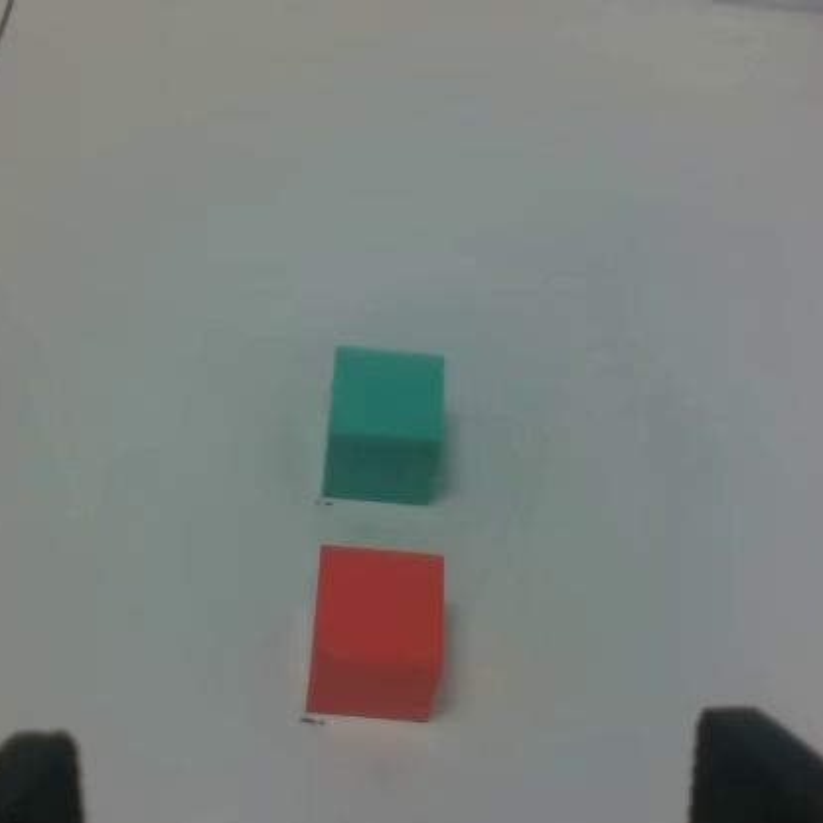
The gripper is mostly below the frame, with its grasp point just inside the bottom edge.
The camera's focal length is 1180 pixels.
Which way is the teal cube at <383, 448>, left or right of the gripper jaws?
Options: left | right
right
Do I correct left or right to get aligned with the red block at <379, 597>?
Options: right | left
right
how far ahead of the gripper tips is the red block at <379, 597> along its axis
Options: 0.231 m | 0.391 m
0.231 m
